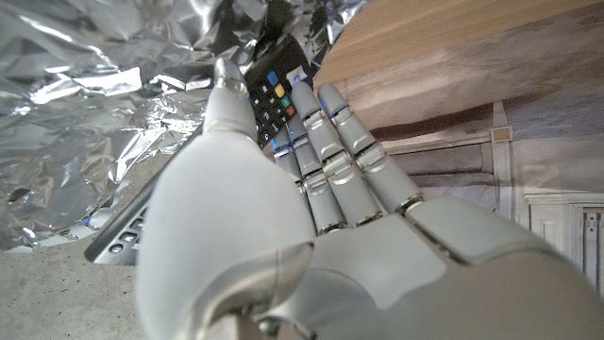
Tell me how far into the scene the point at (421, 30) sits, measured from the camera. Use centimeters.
approximately 38 cm

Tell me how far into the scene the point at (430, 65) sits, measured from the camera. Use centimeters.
approximately 47 cm

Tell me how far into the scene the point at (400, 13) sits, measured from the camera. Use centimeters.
approximately 32 cm

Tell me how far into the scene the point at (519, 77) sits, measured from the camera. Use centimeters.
approximately 38 cm

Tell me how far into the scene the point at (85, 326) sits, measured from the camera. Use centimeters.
approximately 65 cm

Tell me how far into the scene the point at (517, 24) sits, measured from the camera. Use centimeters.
approximately 38 cm

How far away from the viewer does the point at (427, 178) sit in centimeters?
approximately 47 cm

